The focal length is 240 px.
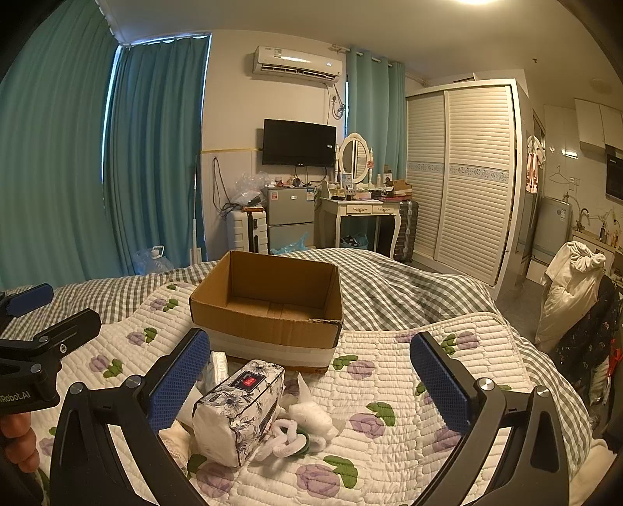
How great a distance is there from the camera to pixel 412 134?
2.370m

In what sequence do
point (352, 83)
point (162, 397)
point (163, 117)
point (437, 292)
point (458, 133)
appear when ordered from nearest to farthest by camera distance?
point (162, 397) → point (437, 292) → point (163, 117) → point (458, 133) → point (352, 83)

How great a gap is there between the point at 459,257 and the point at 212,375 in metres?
2.421

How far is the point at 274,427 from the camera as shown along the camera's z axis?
0.206 metres

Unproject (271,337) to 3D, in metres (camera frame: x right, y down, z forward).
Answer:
(-0.053, 0.101, 0.306)

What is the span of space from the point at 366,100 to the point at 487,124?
4.211 ft

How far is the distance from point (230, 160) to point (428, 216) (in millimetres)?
2093

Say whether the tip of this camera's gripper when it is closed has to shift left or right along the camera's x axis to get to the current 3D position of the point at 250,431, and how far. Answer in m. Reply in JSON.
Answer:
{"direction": "left", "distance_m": 0.056}

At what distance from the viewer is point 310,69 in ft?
5.617

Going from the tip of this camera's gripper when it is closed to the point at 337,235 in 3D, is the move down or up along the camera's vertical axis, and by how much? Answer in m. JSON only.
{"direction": "up", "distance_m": 0.262}

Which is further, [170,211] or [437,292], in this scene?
[170,211]

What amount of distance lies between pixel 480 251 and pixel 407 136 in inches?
62.76

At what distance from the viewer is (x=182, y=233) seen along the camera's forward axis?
1.944 meters

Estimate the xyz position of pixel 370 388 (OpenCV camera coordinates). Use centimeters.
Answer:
(8.8, 18.8, 31.4)

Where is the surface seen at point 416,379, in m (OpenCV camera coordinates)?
(0.165, 0.184, 0.318)

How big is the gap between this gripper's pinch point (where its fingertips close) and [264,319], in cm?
18.0

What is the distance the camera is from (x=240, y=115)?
1788mm

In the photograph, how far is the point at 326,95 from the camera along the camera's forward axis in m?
2.006

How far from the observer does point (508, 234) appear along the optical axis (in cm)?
154.6

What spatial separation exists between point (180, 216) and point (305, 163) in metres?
1.238

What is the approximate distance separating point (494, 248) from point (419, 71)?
2396mm

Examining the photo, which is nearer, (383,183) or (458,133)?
(458,133)

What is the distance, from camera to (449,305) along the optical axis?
406 millimetres

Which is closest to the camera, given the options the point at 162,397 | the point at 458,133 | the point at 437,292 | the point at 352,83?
the point at 162,397

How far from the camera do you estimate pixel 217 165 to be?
1.866 m

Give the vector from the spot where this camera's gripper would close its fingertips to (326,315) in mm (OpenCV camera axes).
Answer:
(29, 66, 319)

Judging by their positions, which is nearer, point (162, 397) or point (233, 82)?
point (162, 397)
